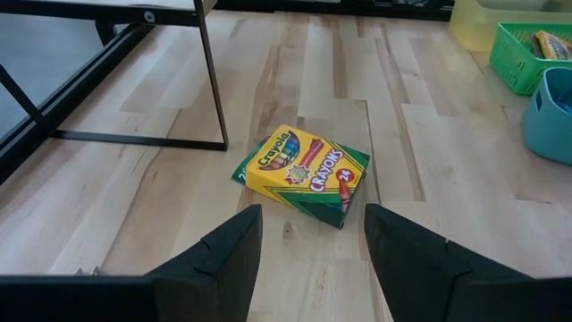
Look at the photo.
from the camera's view, the green tray at column 519, row 67 is, relative to the narrow yellow crayon box at column 305, row 171, on the right.
Against the narrow yellow crayon box at column 305, row 171, in depth from the camera, the green tray at column 519, row 67 is farther.
Vertical direction in the photo, the narrow yellow crayon box at column 305, row 171 to the green tray at column 519, row 67: up.
